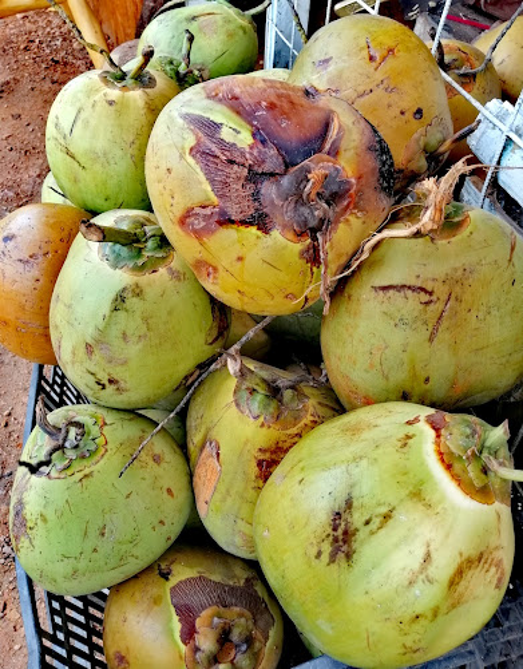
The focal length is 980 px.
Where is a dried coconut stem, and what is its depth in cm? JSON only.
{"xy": [423, 226], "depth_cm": 75.1}
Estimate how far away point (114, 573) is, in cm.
89.0
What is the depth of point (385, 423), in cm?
75.7
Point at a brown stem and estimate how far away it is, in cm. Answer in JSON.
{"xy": [198, 383], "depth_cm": 88.8}
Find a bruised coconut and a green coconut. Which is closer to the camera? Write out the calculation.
Bruised coconut: pixel (266, 189), depth ~ 72.6 cm
Green coconut: pixel (246, 442), depth ~ 86.2 cm
Compare the depths: 72.6 < 86.2
Closer: bruised coconut
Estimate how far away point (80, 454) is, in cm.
88.5
